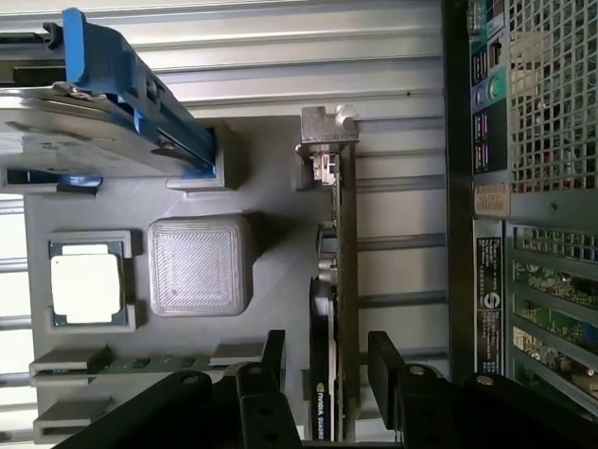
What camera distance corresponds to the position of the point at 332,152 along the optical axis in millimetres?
157

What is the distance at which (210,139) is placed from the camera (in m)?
0.201

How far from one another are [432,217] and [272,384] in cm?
18.7

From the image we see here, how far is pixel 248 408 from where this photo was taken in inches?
3.30

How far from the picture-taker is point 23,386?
256 millimetres

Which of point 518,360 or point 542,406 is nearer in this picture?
point 542,406

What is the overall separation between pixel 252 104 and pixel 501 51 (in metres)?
0.149

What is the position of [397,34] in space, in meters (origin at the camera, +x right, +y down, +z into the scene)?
(0.066, -0.126, 0.246)

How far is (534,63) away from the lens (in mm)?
169

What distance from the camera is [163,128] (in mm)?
131

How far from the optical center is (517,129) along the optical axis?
184mm

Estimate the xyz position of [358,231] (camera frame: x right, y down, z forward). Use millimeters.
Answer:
(40, 5, 253)

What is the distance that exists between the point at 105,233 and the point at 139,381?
0.324ft

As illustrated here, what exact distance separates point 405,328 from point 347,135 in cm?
17.4

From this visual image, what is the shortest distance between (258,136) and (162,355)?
158 mm

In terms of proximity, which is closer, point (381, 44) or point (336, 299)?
point (336, 299)

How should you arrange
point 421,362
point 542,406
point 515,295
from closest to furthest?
point 542,406, point 515,295, point 421,362

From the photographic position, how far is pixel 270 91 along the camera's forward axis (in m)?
0.249

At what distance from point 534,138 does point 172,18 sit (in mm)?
230

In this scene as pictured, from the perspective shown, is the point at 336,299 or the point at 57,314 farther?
the point at 57,314

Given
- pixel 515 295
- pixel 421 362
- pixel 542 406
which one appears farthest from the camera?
pixel 421 362

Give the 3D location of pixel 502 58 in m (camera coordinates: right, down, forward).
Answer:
(0.107, -0.087, 0.194)

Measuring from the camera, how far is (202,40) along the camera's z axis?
0.248 m
